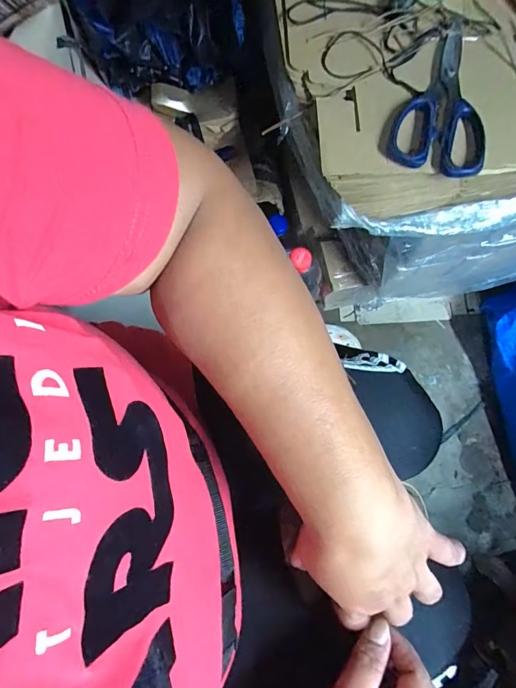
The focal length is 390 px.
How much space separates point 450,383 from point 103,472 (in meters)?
0.765

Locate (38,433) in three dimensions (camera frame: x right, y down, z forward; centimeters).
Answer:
(-7.4, 3.0, 13.0)

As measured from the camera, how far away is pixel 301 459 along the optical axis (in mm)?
201

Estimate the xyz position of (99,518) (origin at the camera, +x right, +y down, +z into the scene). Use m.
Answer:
(-0.060, 0.066, 0.146)

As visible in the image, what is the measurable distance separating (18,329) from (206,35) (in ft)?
1.503

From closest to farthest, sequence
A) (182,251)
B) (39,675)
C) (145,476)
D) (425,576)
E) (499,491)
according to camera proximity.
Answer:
(39,675), (145,476), (182,251), (425,576), (499,491)

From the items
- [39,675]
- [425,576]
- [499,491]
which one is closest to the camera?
[39,675]

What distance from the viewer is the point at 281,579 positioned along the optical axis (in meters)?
0.337

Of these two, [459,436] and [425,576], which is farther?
[459,436]

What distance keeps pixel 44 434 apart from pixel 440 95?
428mm

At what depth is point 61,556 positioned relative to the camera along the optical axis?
135 millimetres

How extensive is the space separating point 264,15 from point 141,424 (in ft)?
1.512

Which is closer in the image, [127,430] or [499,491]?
[127,430]

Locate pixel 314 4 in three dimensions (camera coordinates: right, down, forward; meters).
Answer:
(0.056, -0.341, 0.389)

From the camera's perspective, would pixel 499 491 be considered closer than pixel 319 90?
No

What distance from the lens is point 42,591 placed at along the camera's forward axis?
5.13 inches

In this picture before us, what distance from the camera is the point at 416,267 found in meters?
0.495

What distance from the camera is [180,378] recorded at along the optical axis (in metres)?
0.363

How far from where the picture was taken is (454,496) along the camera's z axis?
72.6 centimetres

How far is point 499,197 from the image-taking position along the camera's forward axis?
38.5 cm

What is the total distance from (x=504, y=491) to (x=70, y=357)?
818 mm

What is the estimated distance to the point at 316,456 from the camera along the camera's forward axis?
0.199 m
